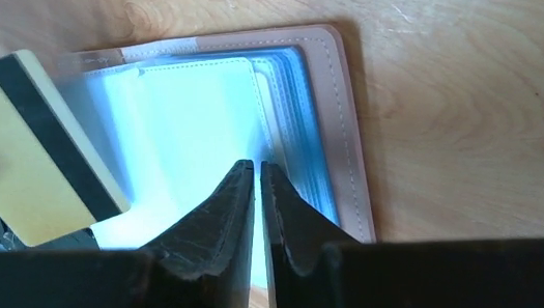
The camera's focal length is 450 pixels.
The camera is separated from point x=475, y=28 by 4 inches.
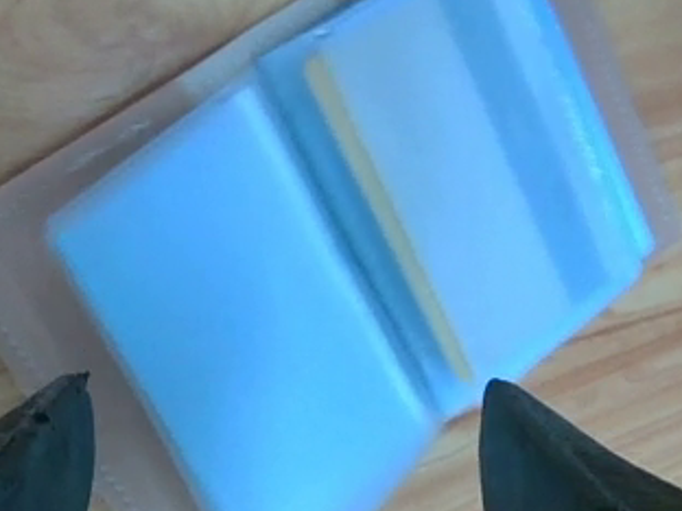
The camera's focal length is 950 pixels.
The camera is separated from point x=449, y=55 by 8 inches.
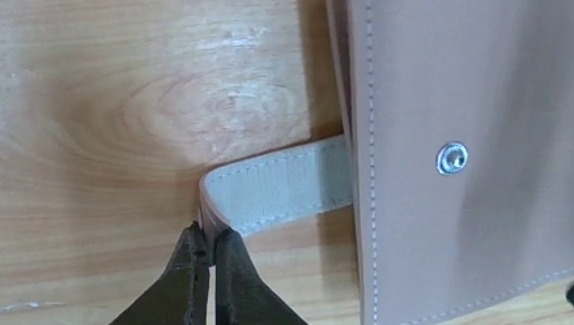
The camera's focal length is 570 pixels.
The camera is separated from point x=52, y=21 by 5 inches.
